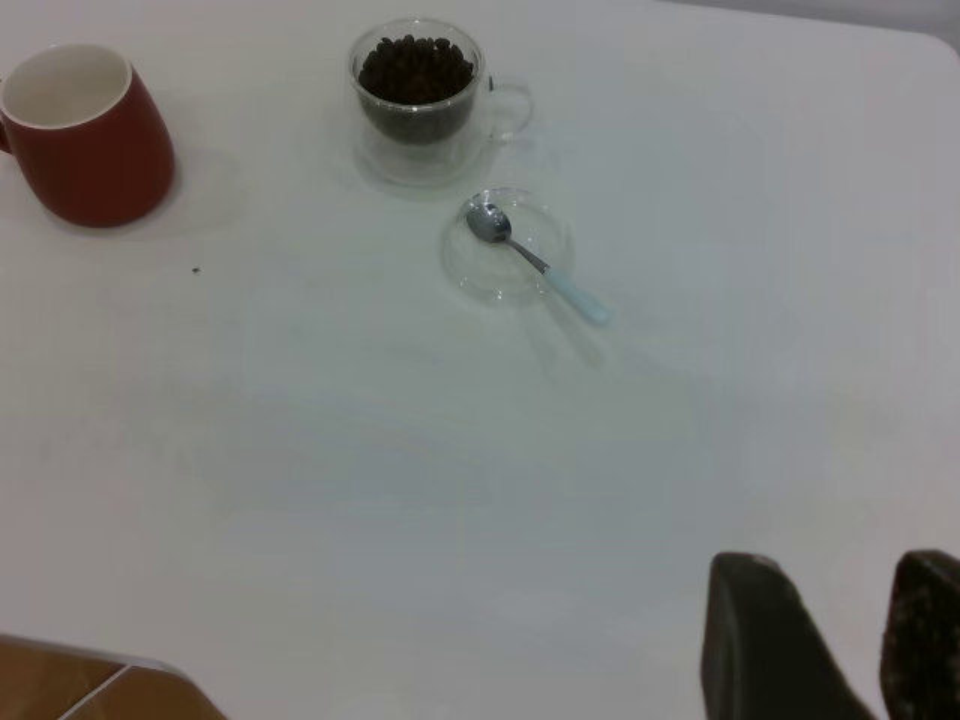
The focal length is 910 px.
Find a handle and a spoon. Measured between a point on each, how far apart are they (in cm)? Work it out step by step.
Handle: pixel (581, 300), depth: about 56.9 cm
Spoon: pixel (488, 221), depth: about 60.0 cm
Gap in the image plane: about 7.9 cm
Depth gap = 60.0 - 56.9 = 3.1 cm
Straight-line distance = sqrt(gap in the image plane^2 + depth gap^2) = sqrt(7.9^2 + 3.1^2) = 8.5 cm
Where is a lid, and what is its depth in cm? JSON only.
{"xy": [488, 270], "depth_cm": 58.2}
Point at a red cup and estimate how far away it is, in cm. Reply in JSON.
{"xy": [84, 134], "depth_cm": 53.8}
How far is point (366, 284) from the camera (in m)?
0.574
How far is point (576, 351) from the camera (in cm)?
55.1
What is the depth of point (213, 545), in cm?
48.4
